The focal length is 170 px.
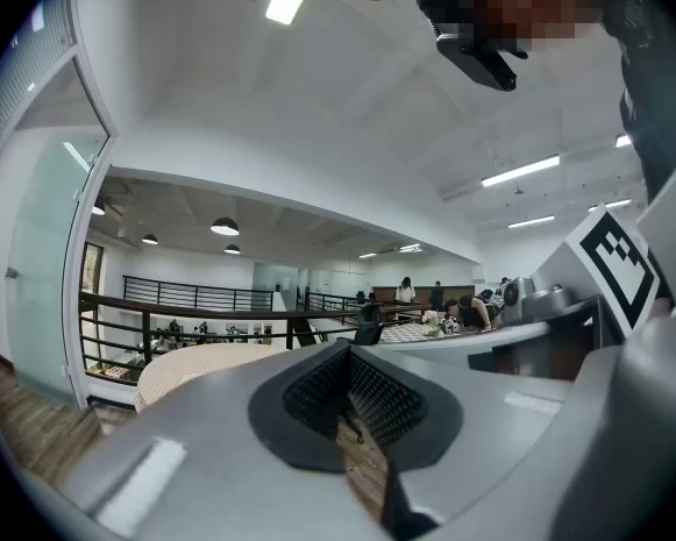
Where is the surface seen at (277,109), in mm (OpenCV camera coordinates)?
(-920, -2298, 1890)

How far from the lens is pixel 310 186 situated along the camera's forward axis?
2057 mm

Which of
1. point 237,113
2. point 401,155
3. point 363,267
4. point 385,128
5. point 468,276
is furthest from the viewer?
point 363,267

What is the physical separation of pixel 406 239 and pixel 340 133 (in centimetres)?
222.9

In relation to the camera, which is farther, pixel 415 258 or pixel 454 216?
pixel 415 258

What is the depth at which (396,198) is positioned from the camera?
2.96 m

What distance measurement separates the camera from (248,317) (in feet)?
5.33

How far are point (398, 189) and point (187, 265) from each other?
831.9 cm

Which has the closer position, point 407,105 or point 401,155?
point 407,105

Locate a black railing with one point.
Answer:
[187,313]

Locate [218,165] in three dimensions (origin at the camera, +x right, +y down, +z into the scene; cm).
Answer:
(-130.3, -109.1, 149.3)

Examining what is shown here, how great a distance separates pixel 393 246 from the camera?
7.50 meters

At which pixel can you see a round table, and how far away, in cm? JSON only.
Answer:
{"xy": [212, 364], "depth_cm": 91.1}

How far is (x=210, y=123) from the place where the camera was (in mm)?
1438

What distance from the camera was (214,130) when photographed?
1473mm

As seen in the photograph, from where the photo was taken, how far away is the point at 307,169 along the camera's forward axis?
2078 mm

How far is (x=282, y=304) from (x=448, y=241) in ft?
20.39

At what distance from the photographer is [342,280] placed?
8864mm

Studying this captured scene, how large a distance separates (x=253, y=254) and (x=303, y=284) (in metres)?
2.92
